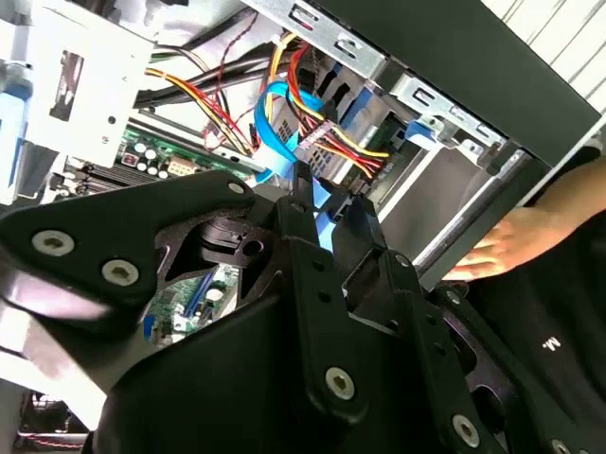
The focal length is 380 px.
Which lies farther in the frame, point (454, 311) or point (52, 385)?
point (454, 311)

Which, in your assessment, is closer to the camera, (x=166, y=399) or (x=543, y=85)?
(x=166, y=399)

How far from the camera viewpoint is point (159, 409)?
5.5 cm

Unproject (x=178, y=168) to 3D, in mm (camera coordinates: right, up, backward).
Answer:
(-113, 52, -343)

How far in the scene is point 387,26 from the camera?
0.510ft

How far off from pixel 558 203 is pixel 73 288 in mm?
536

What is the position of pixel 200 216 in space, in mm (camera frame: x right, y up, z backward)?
(-25, 2, -93)

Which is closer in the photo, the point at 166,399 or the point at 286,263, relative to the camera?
the point at 166,399

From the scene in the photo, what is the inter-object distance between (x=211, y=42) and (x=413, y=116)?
0.183 meters

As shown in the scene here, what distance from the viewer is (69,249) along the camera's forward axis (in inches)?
2.58

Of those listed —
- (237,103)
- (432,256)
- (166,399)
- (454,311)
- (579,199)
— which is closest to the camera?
(166,399)

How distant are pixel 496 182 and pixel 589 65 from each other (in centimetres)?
24.5

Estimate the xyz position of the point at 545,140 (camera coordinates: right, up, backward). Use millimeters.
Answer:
(129, 45, -196)

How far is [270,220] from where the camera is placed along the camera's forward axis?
0.116 metres

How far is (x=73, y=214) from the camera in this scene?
0.073 metres

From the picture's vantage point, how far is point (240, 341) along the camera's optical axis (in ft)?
0.237

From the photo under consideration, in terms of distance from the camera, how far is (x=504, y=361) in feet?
0.324

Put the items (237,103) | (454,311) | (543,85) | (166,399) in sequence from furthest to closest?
(237,103) > (543,85) > (454,311) > (166,399)

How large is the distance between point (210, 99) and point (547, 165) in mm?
237

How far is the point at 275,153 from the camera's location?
6.34 inches

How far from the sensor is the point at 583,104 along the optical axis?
7.35 inches

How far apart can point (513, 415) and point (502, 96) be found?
0.489 feet

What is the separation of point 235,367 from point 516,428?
67 mm
